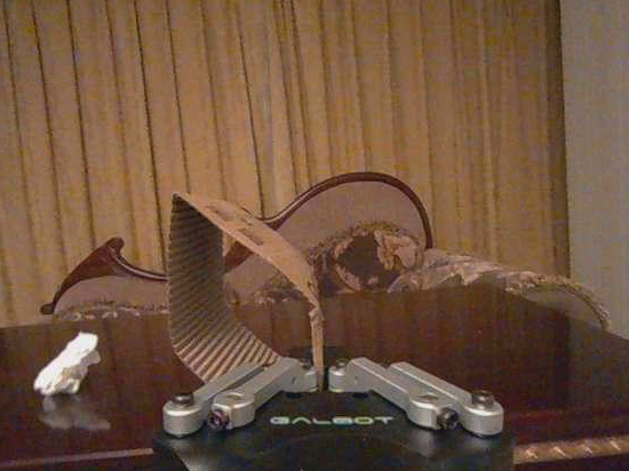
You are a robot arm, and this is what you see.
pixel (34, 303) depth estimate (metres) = 2.39
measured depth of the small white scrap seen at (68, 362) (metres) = 0.43
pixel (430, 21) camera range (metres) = 2.48
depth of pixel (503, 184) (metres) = 2.56
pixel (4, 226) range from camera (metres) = 2.34
